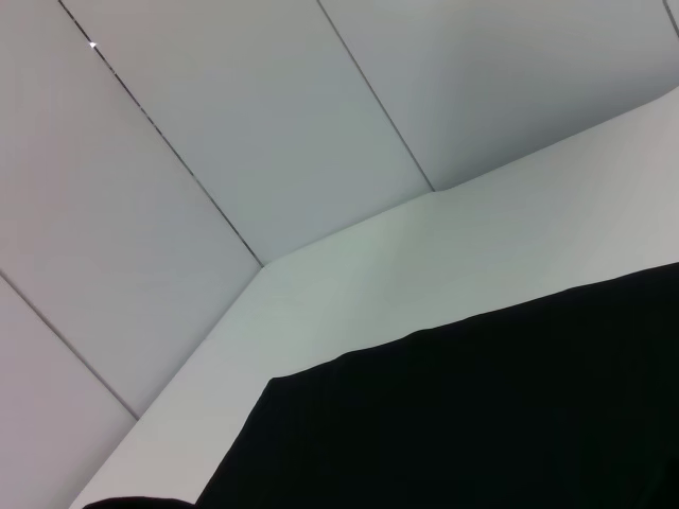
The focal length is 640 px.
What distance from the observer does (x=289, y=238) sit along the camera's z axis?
1182 millimetres

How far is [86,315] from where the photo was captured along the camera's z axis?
956mm

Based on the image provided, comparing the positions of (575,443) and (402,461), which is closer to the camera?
(575,443)

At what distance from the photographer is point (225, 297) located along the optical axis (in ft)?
3.807

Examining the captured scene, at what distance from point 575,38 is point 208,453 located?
0.675 m

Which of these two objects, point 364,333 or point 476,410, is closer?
point 476,410

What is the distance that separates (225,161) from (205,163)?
42 millimetres

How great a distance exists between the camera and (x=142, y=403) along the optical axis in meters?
0.996

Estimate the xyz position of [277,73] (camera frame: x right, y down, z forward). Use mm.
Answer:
(-105, -281, 990)

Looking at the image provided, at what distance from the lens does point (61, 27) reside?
1018 millimetres

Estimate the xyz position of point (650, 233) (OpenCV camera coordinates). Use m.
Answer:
(0.275, -0.020, 0.584)

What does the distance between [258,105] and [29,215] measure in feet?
1.236

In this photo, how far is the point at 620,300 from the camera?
0.527m

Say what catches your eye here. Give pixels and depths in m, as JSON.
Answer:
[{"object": "black shirt", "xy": [479, 425], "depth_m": 0.503}]

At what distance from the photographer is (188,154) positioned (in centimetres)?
113.2

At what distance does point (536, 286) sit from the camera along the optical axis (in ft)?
2.038

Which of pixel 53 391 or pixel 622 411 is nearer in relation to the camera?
pixel 622 411

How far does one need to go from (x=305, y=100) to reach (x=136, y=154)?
30.4cm
